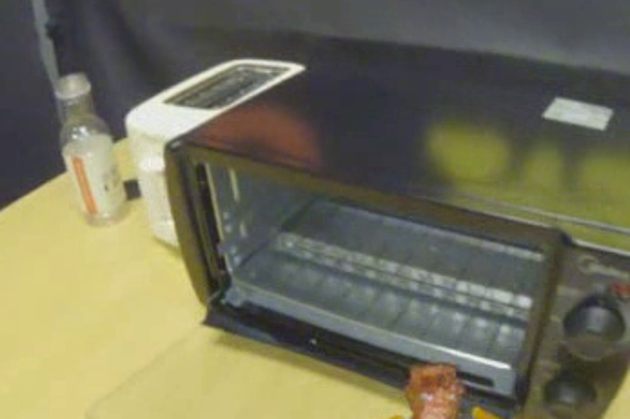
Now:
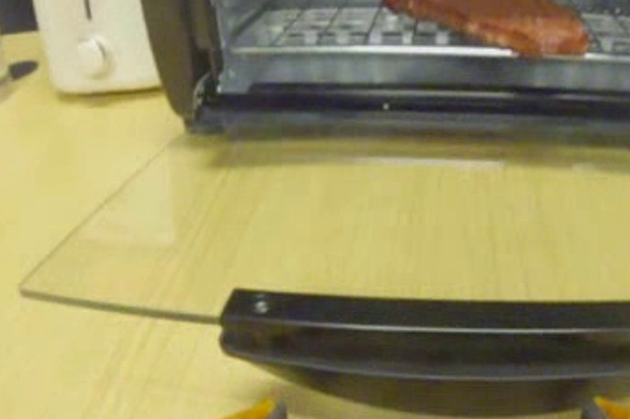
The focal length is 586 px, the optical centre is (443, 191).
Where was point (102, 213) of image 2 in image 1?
[150, 360]
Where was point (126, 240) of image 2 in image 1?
[155, 384]
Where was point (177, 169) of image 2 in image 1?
[200, 339]
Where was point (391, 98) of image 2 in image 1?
[315, 341]
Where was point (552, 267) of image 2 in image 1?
out of view
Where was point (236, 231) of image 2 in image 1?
[209, 397]
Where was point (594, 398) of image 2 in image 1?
out of view
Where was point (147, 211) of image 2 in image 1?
[173, 367]
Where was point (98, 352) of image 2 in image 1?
out of view
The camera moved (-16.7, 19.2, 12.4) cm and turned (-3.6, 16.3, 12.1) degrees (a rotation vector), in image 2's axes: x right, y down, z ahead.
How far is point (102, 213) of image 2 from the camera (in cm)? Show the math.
In image 1: (150, 360)
Lens distortion: too large to triangulate
Estimated depth: about 24.3 cm
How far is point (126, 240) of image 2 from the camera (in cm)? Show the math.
In image 1: (155, 384)
Lens distortion: too large to triangulate
Estimated depth: about 22.6 cm
